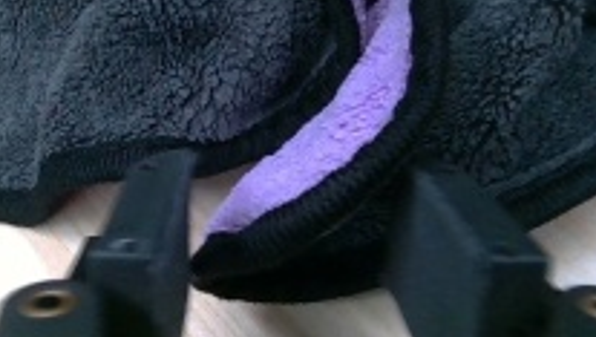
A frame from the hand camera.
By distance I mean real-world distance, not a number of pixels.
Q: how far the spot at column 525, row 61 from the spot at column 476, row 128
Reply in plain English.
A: ~0.025 m
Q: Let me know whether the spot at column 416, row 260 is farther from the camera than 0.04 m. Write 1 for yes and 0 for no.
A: 1
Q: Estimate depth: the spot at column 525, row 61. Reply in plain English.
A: It's about 0.128 m away.
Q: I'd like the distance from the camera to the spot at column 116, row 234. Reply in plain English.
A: Estimated at 0.075 m.
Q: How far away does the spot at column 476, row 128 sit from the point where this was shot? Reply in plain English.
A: Looks like 0.113 m.
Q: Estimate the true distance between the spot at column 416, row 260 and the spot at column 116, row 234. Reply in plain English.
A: About 0.042 m apart.
